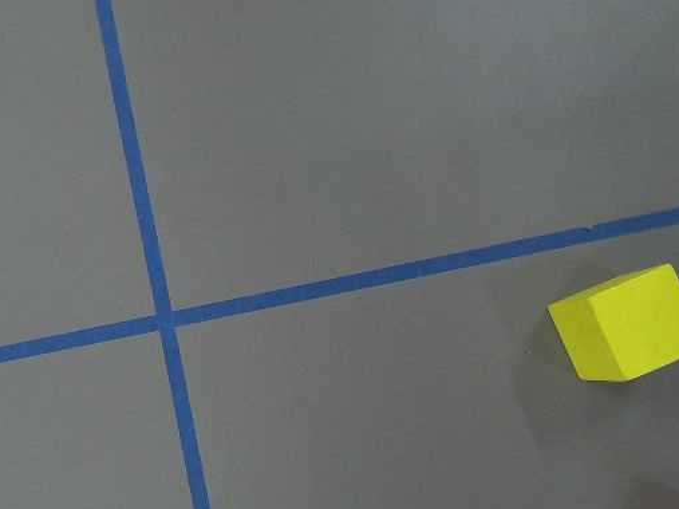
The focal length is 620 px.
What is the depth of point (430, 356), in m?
0.382
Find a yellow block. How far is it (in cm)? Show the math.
Position in the image: (622, 324)
Opposite edges: (609, 282), (645, 373)
Span in the image = √((645 − 609)² + (373 − 282)²) = 98 px
Real span ≈ 5.1 cm
Depth = focal length × real span ÷ span in the image = 620 × 5.1 ÷ 98 = 32.3 cm
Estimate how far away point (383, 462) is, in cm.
38.0
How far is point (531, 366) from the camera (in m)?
0.380
